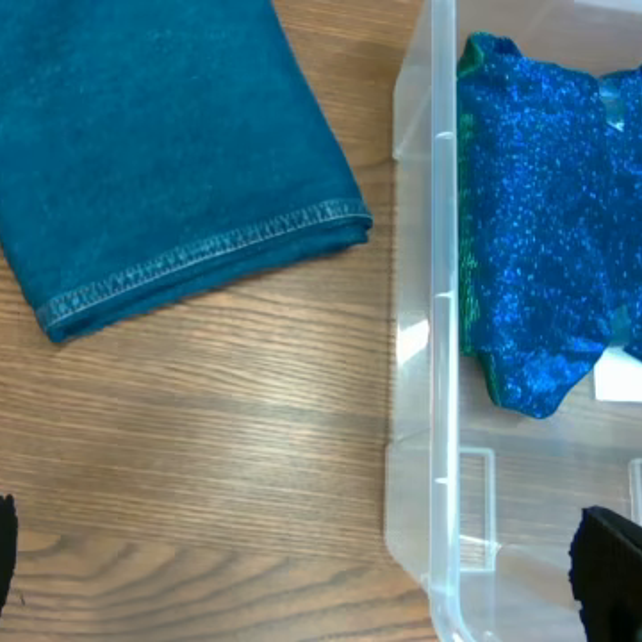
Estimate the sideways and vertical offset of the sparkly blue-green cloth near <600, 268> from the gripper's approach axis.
20.9 centimetres right and 6.6 centimetres down
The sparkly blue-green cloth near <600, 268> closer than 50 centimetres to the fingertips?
yes
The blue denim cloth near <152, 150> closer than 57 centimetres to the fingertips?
yes
